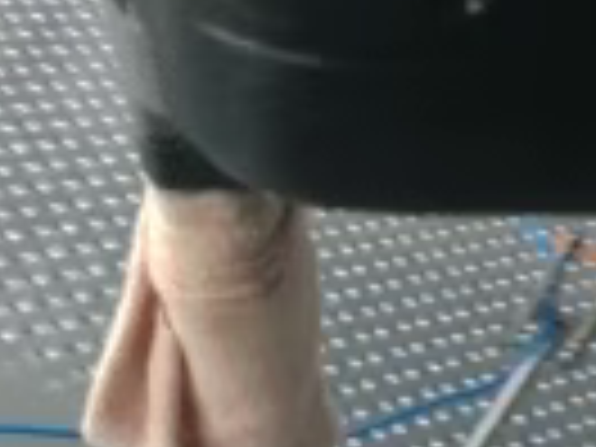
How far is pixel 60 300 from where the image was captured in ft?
2.09

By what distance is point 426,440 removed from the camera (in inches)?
25.54

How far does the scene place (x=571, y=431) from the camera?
686 mm

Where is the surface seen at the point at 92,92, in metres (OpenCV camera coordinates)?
(-0.109, -0.069, 0.757)

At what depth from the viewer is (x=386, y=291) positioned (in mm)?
720

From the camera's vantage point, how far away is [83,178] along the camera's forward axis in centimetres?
70.5

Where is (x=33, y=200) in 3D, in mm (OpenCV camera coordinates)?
(-126, -10, 680)

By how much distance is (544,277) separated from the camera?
2.537 feet

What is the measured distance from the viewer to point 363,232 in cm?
74.8

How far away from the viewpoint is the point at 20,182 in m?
0.69

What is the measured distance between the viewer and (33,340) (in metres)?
0.61
